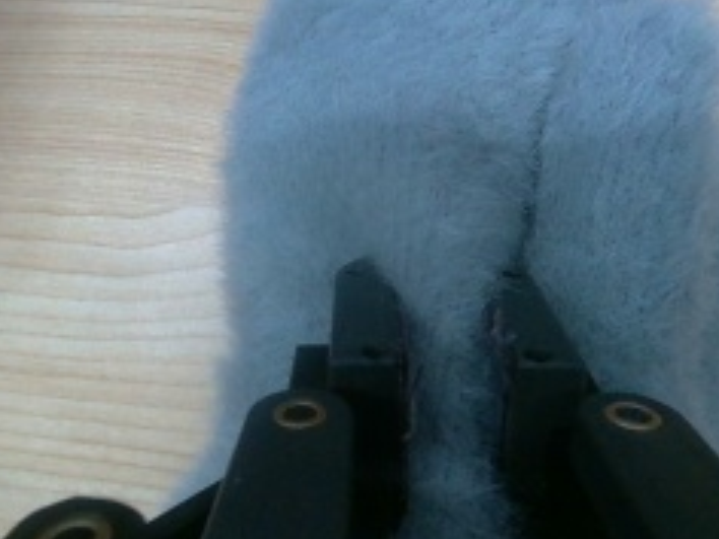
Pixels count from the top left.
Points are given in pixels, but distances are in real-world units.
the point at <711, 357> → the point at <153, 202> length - 14.9 cm
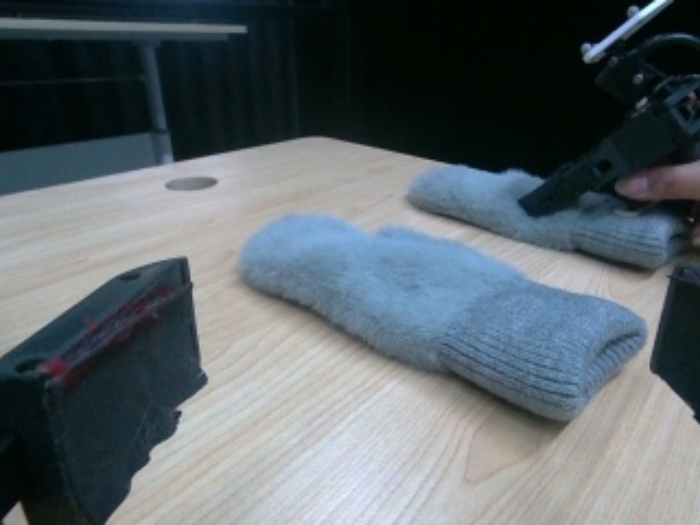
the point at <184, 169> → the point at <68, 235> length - 18.9 cm
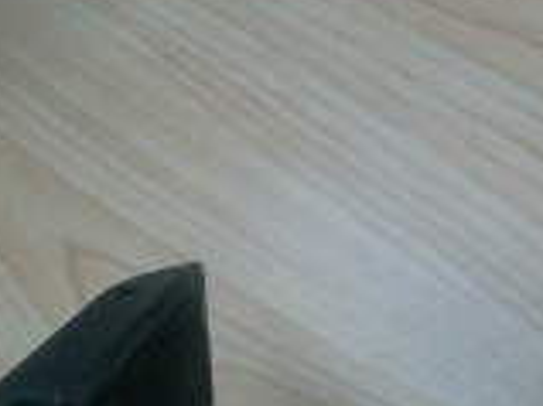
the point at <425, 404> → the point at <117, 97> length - 12.2 cm
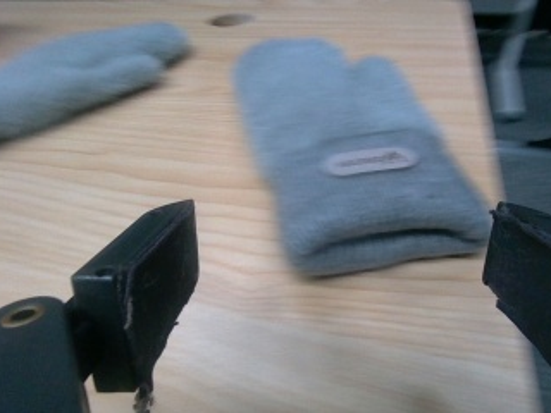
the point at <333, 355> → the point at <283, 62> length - 18.8 cm
